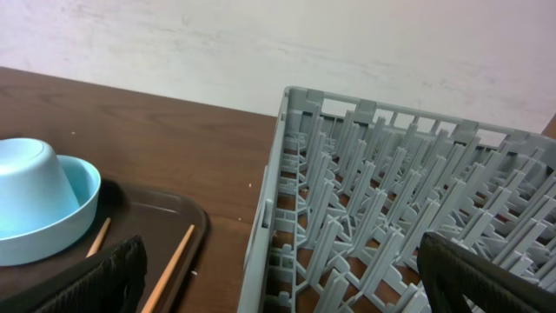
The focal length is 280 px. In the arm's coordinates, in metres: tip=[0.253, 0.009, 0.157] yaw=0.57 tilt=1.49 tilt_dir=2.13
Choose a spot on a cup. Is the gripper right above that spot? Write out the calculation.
Cup: pixel (37, 196)
Where the gripper would land: below the image
Offset right in the image ≈ -0.189 m
Offset up in the image ≈ 0.121 m
Image right, in the arm's axes = (cos(yaw), sin(yaw)) = (cos(0.57), sin(0.57)) = (0.842, 0.540)
Image up, in the arm's axes = (-sin(yaw), cos(yaw)) = (-0.540, 0.842)
Move = offset right × image right + offset up × image up = -0.189 × (0.842, 0.540) + 0.121 × (-0.540, 0.842) = (-0.224, 0.000) m
Target = tip + move = (0.253, 0.009) + (-0.224, 0.000) = (0.029, 0.009) m
Length of the move = √((-0.224)² + 0.000²) = 0.224 m
Lined up (within 0.02 m)? 0.224 ≥ 0.02, so no
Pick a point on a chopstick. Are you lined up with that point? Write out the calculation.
Chopstick: pixel (162, 281)
Where the gripper would land: below the image
Offset right in the image ≈ -0.080 m
Offset up in the image ≈ 0.096 m
Image right, in the arm's axes = (cos(yaw), sin(yaw)) = (cos(0.57), sin(0.57)) = (0.842, 0.540)
Image up, in the arm's axes = (-sin(yaw), cos(yaw)) = (-0.540, 0.842)
Move = offset right × image right + offset up × image up = -0.080 × (0.842, 0.540) + 0.096 × (-0.540, 0.842) = (-0.119, 0.038) m
Target = tip + move = (0.253, 0.009) + (-0.119, 0.038) = (0.134, 0.047) m
Length of the move = √((-0.119)² + 0.038²) = 0.125 m
Lined up (within 0.02 m)? 0.125 ≥ 0.02, so no
